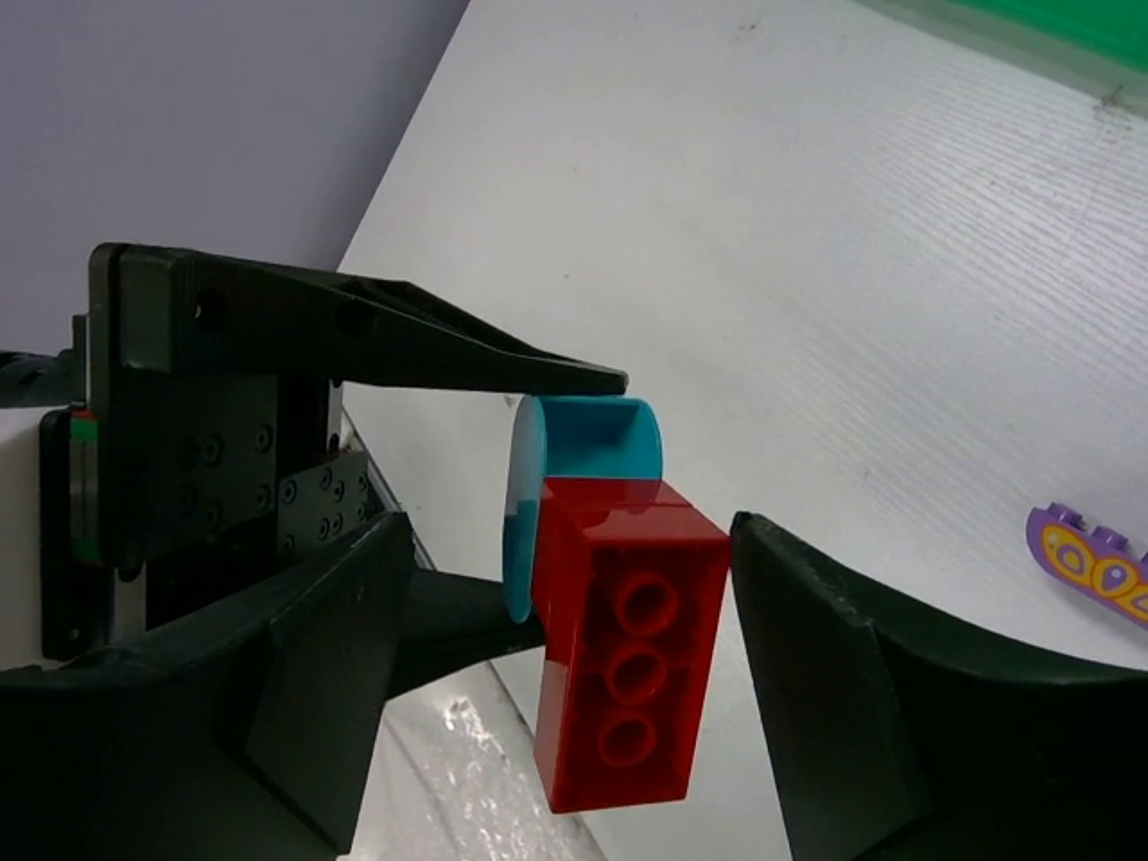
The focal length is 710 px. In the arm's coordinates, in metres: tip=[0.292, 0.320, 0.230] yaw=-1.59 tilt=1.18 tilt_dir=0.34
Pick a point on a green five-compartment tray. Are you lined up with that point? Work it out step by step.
Green five-compartment tray: at (1109, 27)
Going straight down, the gripper lands at: (568, 526)
Gap right in the picture: about 0.100 m
Gap up in the picture: about 0.185 m
Picture right, in the arm's axes = (cos(yaw), sin(yaw)) = (cos(-1.59), sin(-1.59)) = (-0.019, -1.000)
Picture up, in the arm's axes = (-sin(yaw), cos(yaw)) = (1.000, -0.019)
Move = gap right * picture right + gap up * picture up = 0.100 * (-0.019, -1.000) + 0.185 * (1.000, -0.019) = (0.183, -0.104) m
New position = tip + move = (0.292, 0.320) + (0.183, -0.104) = (0.475, 0.216) m
Length of the move = sqrt(0.183^2 + (-0.104)^2) = 0.210 m
Lined up (within 0.02 m)? 0.210 >= 0.02, so no
